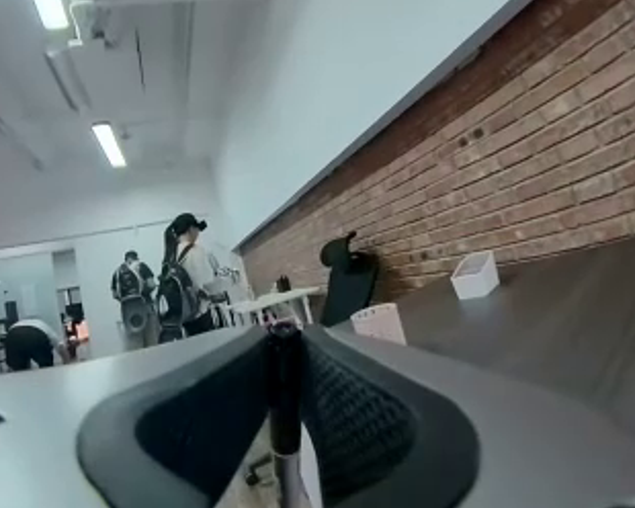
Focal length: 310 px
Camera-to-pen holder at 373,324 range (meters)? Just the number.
0.57
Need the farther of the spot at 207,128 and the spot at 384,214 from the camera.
spot at 207,128
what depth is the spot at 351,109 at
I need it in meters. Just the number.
1.31
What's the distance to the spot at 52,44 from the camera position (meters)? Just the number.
1.45
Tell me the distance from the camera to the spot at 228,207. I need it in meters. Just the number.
4.51
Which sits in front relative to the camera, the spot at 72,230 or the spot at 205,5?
spot at 205,5
